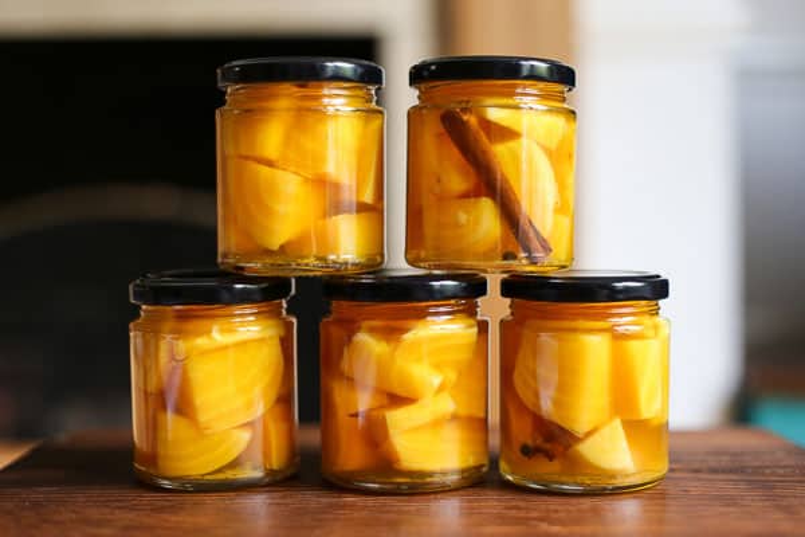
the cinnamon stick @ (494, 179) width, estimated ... 0.9 cm
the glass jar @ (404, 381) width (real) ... 6.5 cm
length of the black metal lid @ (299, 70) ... 6.6 cm
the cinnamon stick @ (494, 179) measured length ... 7.0 cm
